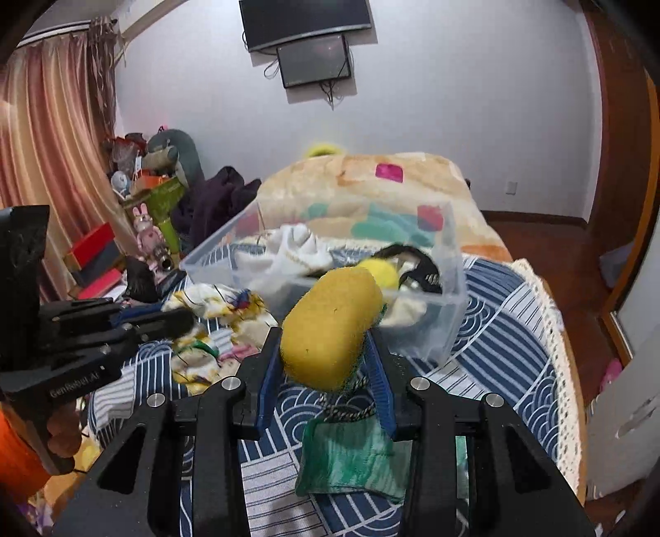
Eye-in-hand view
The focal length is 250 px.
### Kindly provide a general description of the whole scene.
The photograph shows an indoor room in which a black gripper is positioned over a surface covered with a blue and white patterned cloth. A transparent container holding cloths and other items rests on that surface, with a pile of assorted belongings behind it to the left. Striped curtains, a pale wall with a mounted screen and a brown doorway appear in the background.

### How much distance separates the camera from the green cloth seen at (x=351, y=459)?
about 12.1 cm

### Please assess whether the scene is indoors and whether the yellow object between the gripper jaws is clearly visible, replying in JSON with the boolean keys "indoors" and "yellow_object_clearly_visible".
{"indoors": true, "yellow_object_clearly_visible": true}

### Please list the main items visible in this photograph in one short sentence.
The view includes black gripper jaws, a yellow oblong object, a clear plastic container, several cloths, a patterned blue table covering, striped curtains and a wall-mounted screen.

